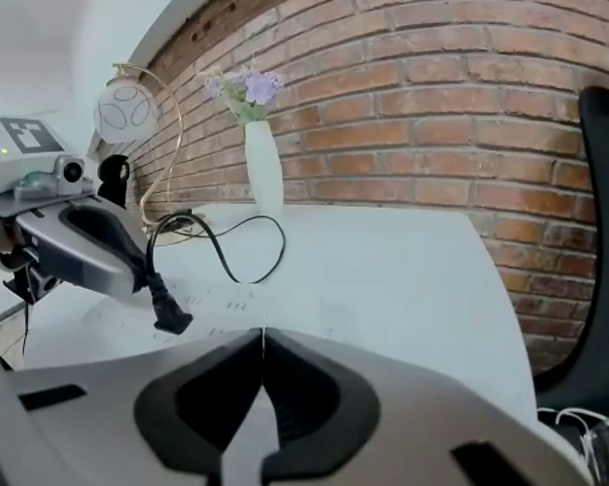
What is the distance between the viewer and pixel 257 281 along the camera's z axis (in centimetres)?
24.1

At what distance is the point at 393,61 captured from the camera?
0.305 m

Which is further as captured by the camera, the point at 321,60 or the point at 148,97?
the point at 321,60

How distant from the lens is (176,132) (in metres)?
0.668

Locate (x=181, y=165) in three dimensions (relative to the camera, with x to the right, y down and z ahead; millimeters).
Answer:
(-528, -343, 738)

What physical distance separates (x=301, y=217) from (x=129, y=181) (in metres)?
1.529

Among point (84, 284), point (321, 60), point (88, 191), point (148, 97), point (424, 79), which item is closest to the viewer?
point (84, 284)

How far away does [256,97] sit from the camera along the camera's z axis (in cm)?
30.7

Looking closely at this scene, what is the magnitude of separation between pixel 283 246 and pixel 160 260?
0.228 m

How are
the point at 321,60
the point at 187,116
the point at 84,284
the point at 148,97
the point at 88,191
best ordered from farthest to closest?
1. the point at 187,116
2. the point at 321,60
3. the point at 148,97
4. the point at 88,191
5. the point at 84,284

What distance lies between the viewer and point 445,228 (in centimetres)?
31.7

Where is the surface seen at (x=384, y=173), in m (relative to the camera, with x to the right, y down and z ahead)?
(0.174, -0.144, 0.415)

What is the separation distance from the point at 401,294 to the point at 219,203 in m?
0.695

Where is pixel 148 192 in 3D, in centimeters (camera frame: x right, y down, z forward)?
(-33.3, -10.9, 34.4)

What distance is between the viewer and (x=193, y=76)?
0.511 meters

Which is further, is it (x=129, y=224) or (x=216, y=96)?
(x=216, y=96)

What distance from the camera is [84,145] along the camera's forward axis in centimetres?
121.6

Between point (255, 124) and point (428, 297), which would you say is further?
point (255, 124)

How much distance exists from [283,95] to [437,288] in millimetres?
510

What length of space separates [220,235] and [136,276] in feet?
0.992

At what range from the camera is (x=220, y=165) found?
629 millimetres

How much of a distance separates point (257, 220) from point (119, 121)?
1.148 ft

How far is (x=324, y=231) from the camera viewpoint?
36.4 centimetres
